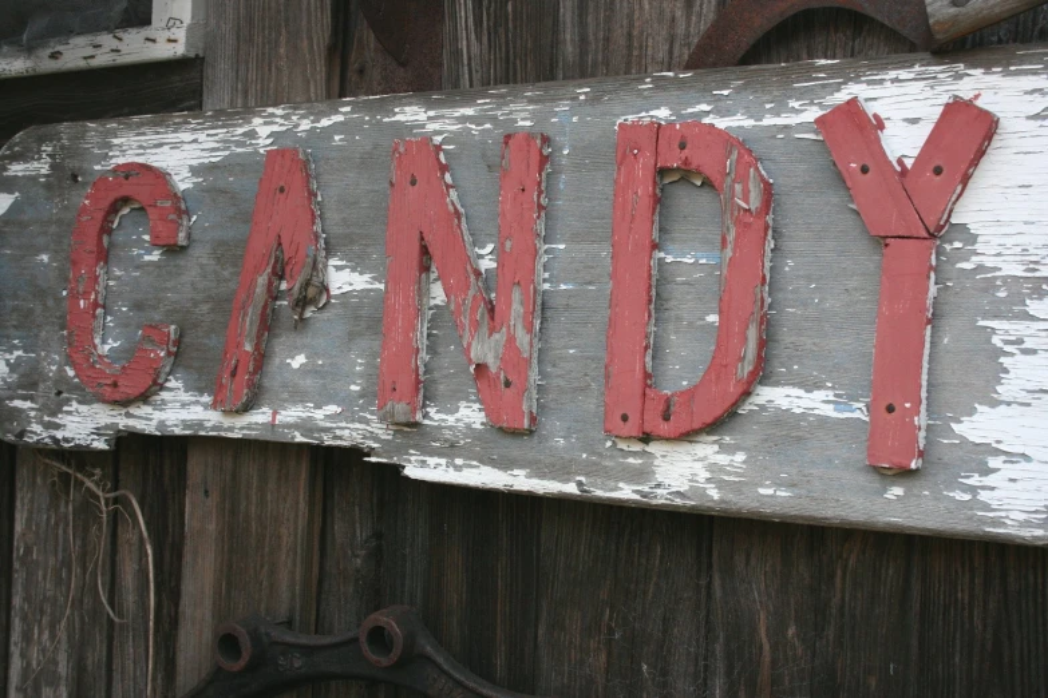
How long is the red letter a located at (265, 269) in reality?
about 26 cm

What's the depth to the red letter a located at (265, 269)?
about 159 cm

